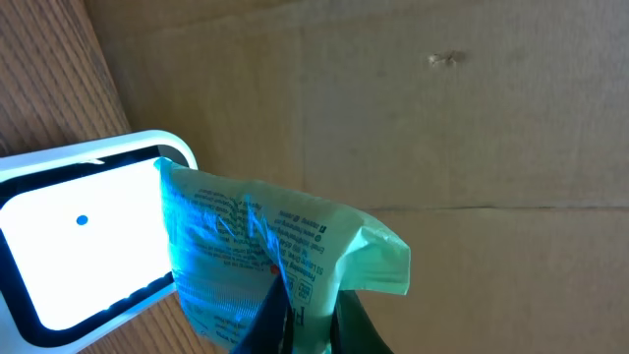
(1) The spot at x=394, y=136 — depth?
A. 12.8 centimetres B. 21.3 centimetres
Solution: B
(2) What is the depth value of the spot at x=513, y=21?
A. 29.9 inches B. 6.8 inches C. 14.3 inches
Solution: B
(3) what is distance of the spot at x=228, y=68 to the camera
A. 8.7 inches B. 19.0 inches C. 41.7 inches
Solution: A
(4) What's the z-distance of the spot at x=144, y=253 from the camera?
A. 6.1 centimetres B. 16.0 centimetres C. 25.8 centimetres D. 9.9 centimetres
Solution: B
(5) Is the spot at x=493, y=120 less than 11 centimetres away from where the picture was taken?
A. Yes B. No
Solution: B
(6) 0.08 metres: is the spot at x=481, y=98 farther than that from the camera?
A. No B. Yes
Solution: B
